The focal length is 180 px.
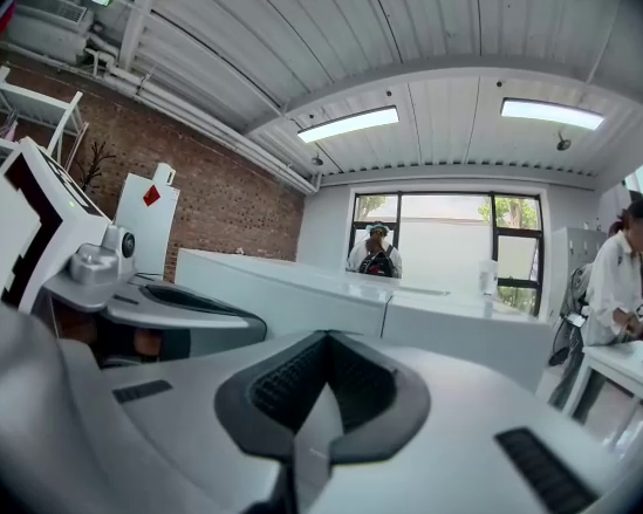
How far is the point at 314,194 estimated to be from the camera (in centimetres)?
371.4

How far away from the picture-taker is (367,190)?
10.565 ft

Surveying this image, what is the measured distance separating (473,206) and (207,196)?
414.5cm

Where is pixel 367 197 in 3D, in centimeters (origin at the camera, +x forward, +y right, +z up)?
(335.9, 92.0, 120.0)

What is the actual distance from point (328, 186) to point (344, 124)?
2.001 metres

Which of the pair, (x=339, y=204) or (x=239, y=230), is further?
(x=339, y=204)

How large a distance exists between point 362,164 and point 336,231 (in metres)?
1.346

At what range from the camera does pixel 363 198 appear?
3397mm

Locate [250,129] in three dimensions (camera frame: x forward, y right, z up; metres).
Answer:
(2.038, -1.026, 1.781)

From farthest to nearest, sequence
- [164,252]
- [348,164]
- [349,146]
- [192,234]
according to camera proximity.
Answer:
[348,164]
[349,146]
[192,234]
[164,252]

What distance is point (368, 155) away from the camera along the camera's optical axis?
2.579 metres

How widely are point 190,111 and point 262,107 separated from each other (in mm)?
905

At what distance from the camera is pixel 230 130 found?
5.987ft

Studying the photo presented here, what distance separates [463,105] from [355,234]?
2.666 meters

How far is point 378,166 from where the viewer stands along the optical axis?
9.353ft

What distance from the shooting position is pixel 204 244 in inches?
87.62

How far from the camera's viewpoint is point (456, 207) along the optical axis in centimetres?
247.8

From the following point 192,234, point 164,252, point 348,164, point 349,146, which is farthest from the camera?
point 348,164

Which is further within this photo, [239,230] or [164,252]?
[239,230]

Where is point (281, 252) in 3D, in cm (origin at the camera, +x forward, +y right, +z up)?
(349.4, -79.9, 9.0)

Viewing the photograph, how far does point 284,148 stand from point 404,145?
197.3 cm

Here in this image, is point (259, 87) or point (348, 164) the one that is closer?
point (259, 87)

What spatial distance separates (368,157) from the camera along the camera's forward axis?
265.0cm
